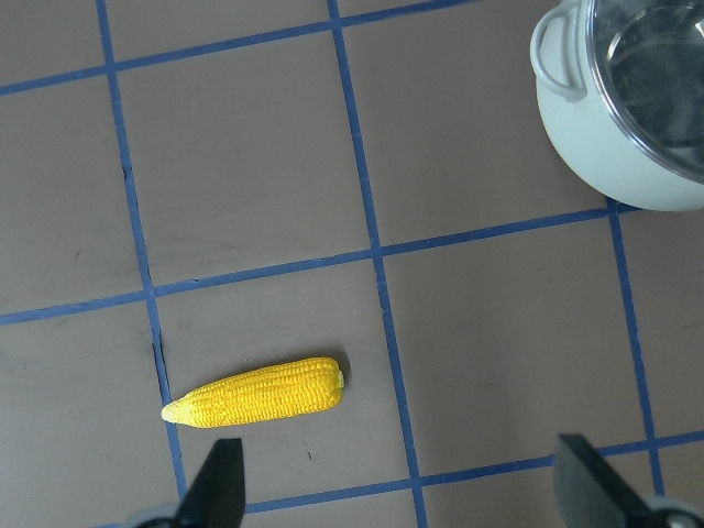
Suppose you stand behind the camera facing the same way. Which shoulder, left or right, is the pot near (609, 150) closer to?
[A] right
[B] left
[A] right
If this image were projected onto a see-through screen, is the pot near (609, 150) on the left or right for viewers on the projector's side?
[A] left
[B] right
[B] right
